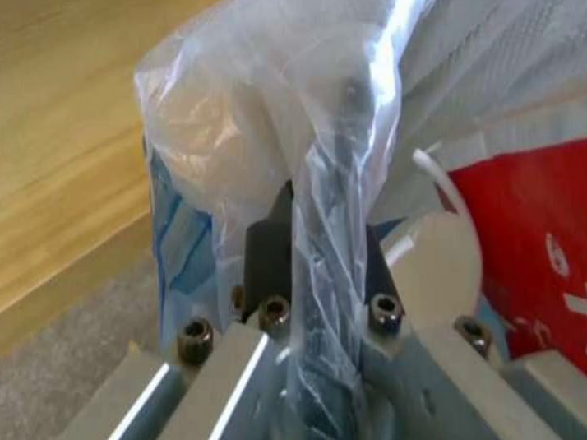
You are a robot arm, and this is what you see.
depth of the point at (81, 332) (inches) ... 13
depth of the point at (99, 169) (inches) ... 12
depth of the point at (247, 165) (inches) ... 5
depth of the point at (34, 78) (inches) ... 12
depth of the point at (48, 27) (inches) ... 12
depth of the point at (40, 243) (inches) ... 10
